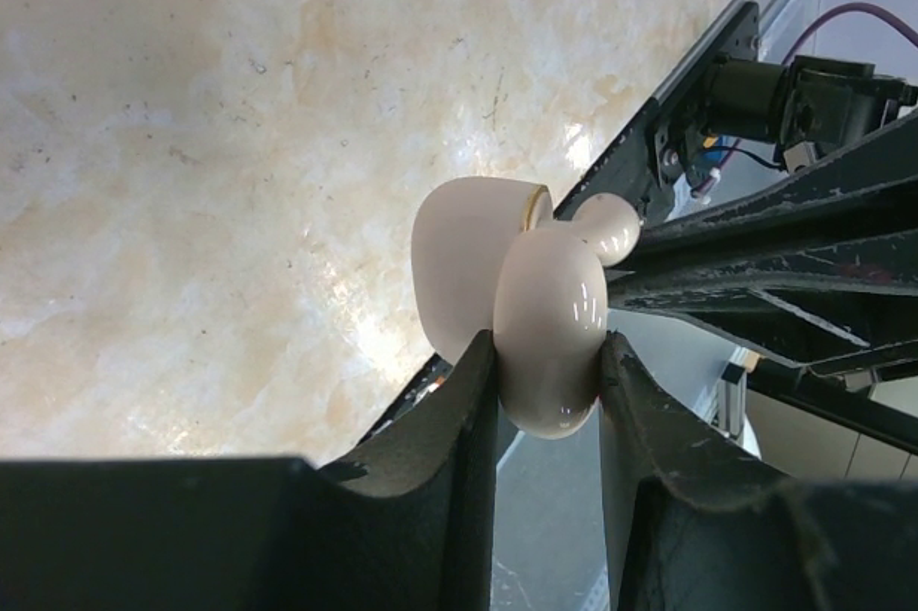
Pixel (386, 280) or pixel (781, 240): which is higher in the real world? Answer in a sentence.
The one that's higher is pixel (781, 240).
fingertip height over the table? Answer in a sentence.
The fingertips are 14.1 centimetres off the table.
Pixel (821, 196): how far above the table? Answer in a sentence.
Relative to the table, the height of pixel (821, 196) is 18.2 centimetres.
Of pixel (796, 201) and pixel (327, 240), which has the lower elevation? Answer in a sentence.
The one that's lower is pixel (327, 240).
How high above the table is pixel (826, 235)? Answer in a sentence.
Pixel (826, 235) is 18.5 centimetres above the table.
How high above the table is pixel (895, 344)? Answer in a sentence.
Measured up from the table, pixel (895, 344) is at 20.5 centimetres.
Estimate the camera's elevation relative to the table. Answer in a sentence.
The lens's height over the table is 21.1 centimetres.
